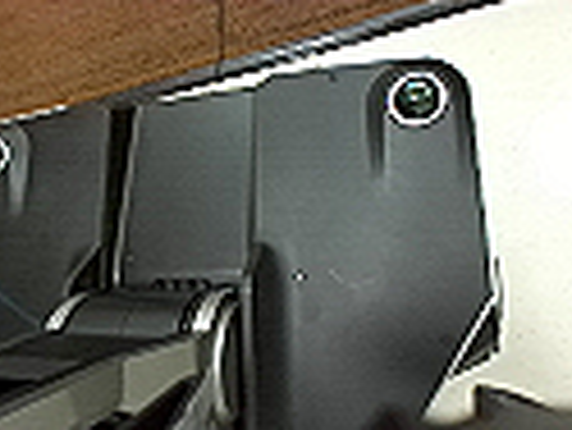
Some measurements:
Operator: does the dark mounting plates at (x=354, y=231) sit closer to the lens than the spot at (x=194, y=381) does
Write 1 for yes and 0 for no.
Robot: 0
Operator: Give me the range from the camera to the spot at (x=212, y=308). A rough figure will do. Use a full sentence.
Robot: The image puts the spot at (x=212, y=308) at a depth of 36cm.
Operator: Tell me the distance from the viewpoint to the spot at (x=441, y=281). A rough figure will do. Use a full sentence.
Robot: The camera sees the spot at (x=441, y=281) at a depth of 40cm.
Operator: What's the range from the camera to the spot at (x=276, y=395)? A rough figure will do. Use a full sentence.
Robot: Seen from the camera, the spot at (x=276, y=395) lies at a depth of 41cm.
Operator: From the camera's point of view, which is nearer: the spot at (x=121, y=317) or the spot at (x=80, y=25)? Use a full sentence.
Robot: Depth-wise, of the spot at (x=121, y=317) and the spot at (x=80, y=25), the nearer is the spot at (x=121, y=317).
Operator: Checking: how far is the spot at (x=432, y=121) from my camera right now? A rough figure will do. Use a full sentence.
Robot: The image puts the spot at (x=432, y=121) at a depth of 41cm.
Operator: I want to know how far the dark mounting plates at (x=354, y=231) is from the spot at (x=276, y=395). A rough figure will do. Use a full sentence.
Robot: The segment joining the dark mounting plates at (x=354, y=231) and the spot at (x=276, y=395) has a length of 18cm.
